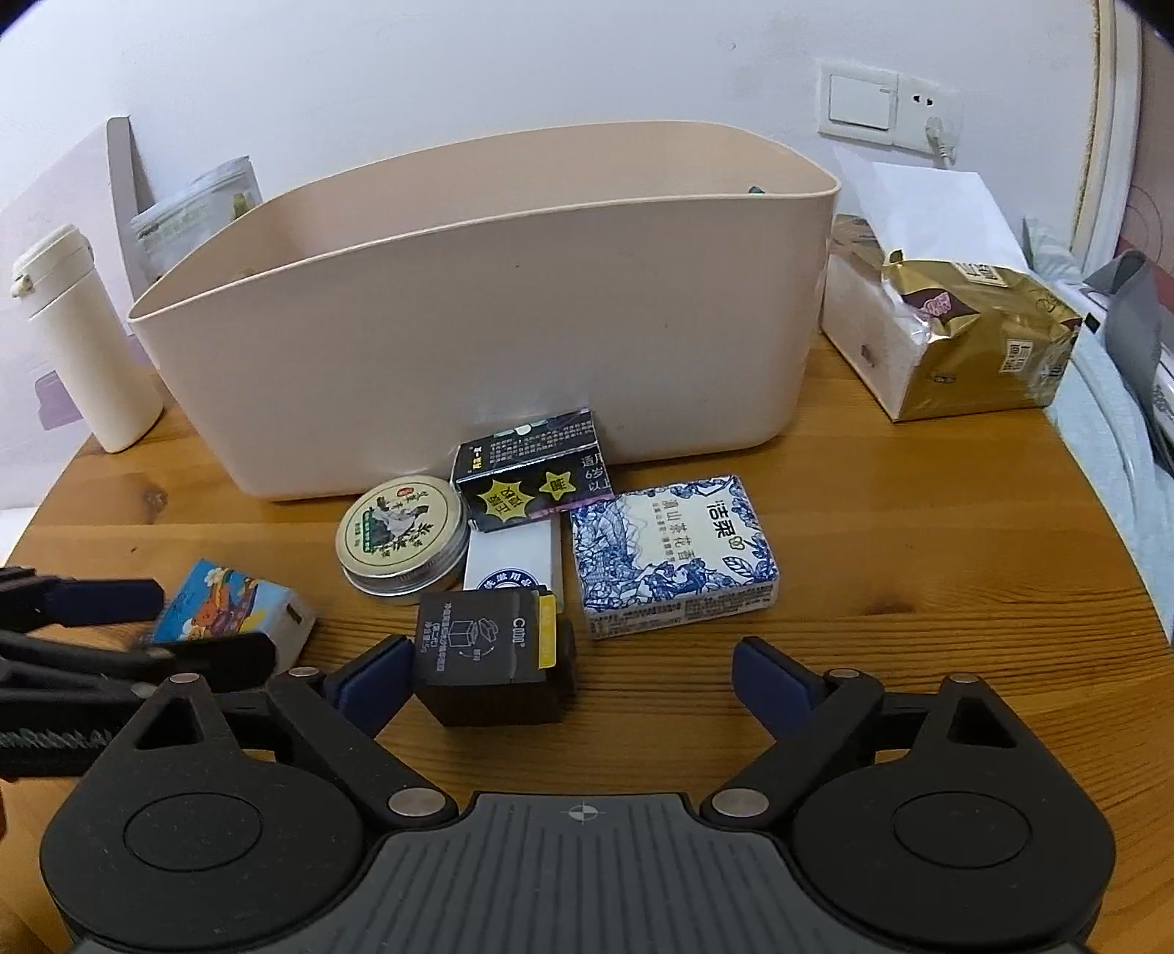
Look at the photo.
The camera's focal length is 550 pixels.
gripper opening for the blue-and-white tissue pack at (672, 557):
6.2cm
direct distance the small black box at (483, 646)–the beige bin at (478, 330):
9.5cm
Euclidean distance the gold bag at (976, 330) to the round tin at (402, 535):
26.2cm
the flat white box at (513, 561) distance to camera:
18.4cm
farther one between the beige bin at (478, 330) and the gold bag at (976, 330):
the gold bag
